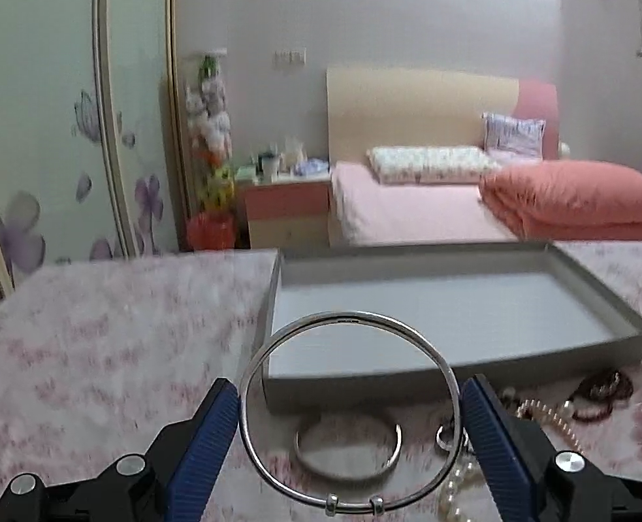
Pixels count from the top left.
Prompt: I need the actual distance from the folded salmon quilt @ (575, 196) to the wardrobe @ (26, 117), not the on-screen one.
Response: 176 cm.

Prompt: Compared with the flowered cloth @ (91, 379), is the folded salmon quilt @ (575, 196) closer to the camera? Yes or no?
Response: No.

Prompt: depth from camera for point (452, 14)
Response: 202 cm.

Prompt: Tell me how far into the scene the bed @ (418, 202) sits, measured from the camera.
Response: 167 cm.

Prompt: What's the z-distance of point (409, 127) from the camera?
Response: 223 cm.

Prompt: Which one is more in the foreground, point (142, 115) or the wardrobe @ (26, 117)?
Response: The wardrobe @ (26, 117).

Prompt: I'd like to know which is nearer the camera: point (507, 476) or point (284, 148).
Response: Point (507, 476).

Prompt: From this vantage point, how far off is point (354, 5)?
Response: 200 cm.

